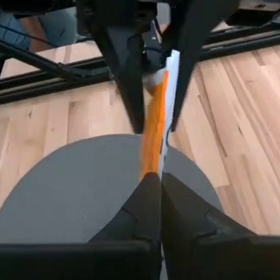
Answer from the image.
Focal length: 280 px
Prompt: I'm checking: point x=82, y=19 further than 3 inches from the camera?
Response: Yes.

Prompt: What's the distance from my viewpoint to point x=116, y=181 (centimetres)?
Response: 47.5 centimetres.

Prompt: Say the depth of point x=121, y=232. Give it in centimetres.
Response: 6.2 centimetres.

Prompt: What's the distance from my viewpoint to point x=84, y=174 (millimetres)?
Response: 494 millimetres.

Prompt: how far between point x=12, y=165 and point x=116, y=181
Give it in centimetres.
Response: 21.6 centimetres.

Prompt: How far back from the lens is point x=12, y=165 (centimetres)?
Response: 53.3 centimetres.

